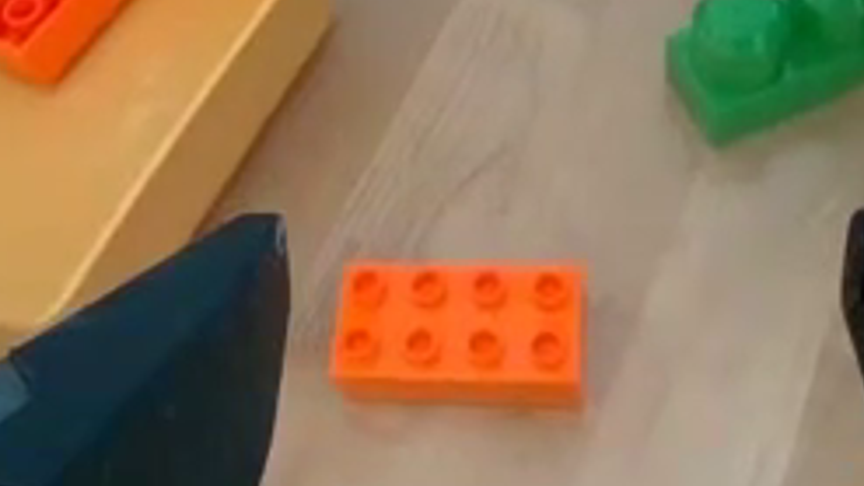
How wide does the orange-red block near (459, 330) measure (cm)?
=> 3.5 centimeters.
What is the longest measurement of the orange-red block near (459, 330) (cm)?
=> 6.4 centimeters.
